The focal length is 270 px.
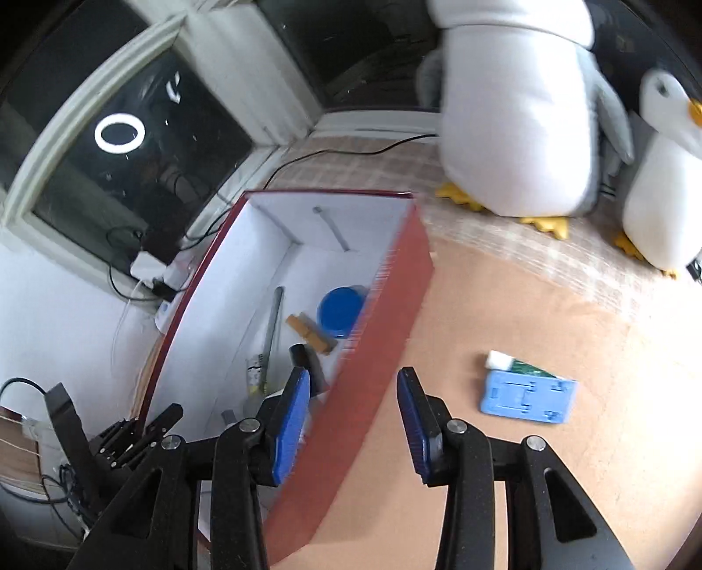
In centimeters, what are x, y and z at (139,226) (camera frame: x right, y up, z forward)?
(-36.3, 13.6, 34.4)

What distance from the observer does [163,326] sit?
1.192 feet

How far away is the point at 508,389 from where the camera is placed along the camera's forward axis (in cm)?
17.6

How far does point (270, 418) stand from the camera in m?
0.082

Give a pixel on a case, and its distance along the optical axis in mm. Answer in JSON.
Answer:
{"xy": [529, 396], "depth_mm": 167}

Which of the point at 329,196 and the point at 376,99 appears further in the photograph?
the point at 376,99

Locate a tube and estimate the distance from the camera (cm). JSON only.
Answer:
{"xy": [522, 367], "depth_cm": 17.8}

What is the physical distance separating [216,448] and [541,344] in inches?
9.31

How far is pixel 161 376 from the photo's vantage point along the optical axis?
0.716 ft

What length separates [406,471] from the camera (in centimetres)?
19.3

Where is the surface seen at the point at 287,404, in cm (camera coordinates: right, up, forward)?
(-2.3, -3.5, 9.0)

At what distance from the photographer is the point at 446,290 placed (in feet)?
0.793

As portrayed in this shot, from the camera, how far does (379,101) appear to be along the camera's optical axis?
37.0 cm

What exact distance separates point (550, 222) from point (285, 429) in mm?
289

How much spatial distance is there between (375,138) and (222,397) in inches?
17.01

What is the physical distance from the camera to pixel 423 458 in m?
0.068

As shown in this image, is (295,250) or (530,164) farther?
(295,250)

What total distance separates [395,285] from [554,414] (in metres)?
0.164

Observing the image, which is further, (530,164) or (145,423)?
(145,423)
